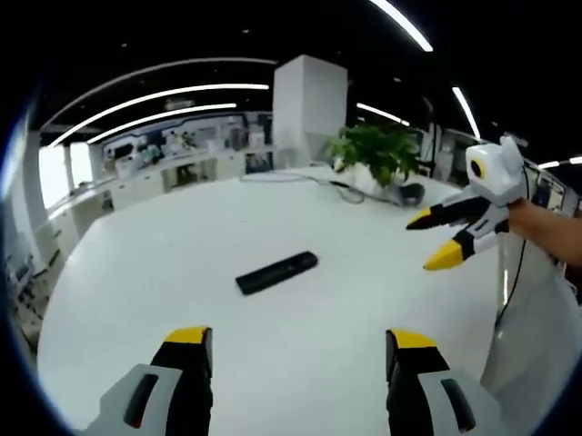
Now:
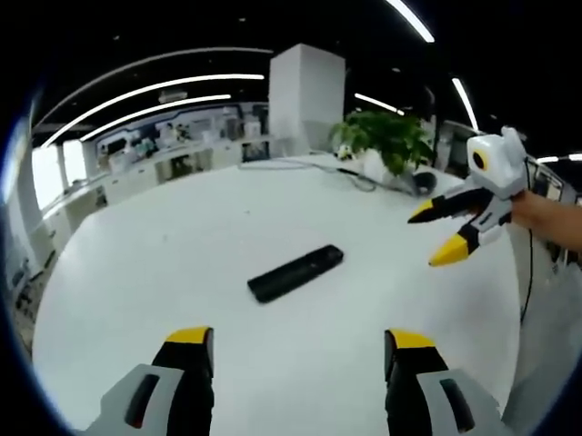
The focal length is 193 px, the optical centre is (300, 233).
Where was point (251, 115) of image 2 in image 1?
[256, 125]
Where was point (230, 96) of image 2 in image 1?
[236, 105]
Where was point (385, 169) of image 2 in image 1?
[374, 181]
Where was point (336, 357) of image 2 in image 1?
[300, 340]
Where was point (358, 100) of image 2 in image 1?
[361, 110]
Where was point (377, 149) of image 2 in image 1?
[365, 163]
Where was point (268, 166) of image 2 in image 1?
[267, 179]
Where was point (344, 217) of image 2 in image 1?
[328, 227]
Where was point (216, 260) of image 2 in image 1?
[214, 261]
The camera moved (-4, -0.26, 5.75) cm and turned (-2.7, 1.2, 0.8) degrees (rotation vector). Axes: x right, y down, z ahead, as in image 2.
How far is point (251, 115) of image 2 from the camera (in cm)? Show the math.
In image 1: (256, 125)
Lens distortion: too large to triangulate
Depth by eye: about 369.8 cm
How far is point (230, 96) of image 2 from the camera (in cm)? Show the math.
In image 1: (236, 105)
Lens distortion: too large to triangulate
Depth by eye: about 335.1 cm
